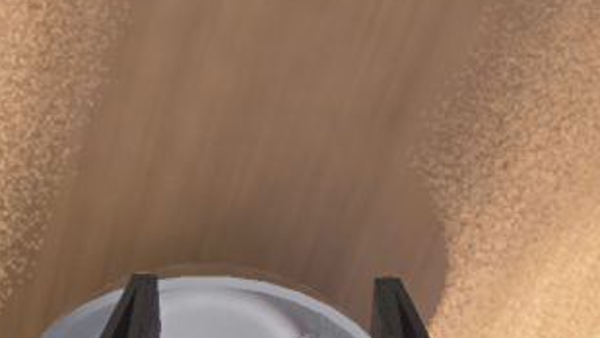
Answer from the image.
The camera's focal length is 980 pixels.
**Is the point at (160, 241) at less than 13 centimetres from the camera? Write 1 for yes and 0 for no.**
0

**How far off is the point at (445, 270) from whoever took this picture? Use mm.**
Approximately 265 millimetres.

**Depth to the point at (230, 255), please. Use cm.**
Maybe 25.7 centimetres.

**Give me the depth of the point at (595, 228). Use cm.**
26.1 centimetres, roughly.

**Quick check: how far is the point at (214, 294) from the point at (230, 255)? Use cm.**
The distance is about 1.1 centimetres.

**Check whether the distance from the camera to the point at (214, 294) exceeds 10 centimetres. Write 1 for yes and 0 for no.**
1

